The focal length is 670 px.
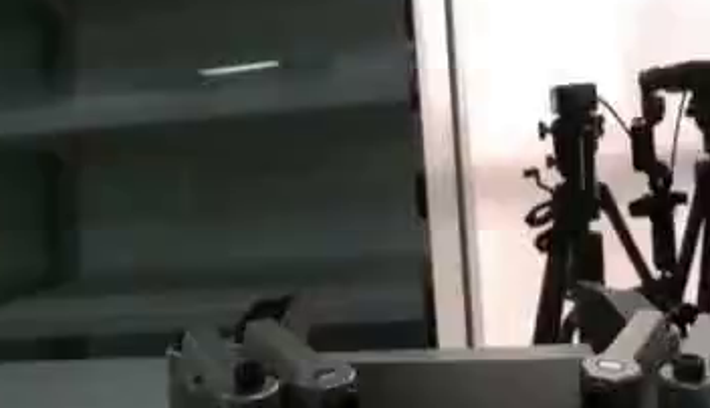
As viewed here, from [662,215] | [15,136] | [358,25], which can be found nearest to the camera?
[662,215]

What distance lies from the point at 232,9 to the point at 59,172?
0.554 m

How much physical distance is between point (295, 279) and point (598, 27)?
0.897 m

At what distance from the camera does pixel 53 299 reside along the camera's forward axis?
1.434m

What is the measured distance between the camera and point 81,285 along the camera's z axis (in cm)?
153.1

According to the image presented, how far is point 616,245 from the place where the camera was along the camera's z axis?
4.026 feet

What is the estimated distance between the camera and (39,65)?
1590mm

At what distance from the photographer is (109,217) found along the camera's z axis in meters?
1.639

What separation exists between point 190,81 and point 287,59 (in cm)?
23.8

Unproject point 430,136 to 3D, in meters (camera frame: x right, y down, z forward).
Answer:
(0.118, -0.103, 1.010)

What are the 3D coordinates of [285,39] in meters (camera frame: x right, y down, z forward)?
(-0.154, -0.374, 1.528)

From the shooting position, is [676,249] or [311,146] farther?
[311,146]

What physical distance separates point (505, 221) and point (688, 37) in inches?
24.09

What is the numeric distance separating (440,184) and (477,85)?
50.3 cm

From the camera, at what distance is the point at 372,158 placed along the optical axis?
146.5cm

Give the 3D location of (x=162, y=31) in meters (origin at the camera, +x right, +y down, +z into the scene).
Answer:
(-0.445, -0.405, 1.600)

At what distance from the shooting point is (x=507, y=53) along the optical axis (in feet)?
4.967

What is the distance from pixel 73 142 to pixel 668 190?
4.334 feet

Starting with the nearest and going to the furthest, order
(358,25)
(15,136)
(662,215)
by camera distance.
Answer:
(662,215) < (15,136) < (358,25)

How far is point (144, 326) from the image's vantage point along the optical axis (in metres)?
1.226

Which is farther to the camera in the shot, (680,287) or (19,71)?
(19,71)

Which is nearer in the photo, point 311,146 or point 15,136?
point 15,136

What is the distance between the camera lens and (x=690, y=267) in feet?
3.731
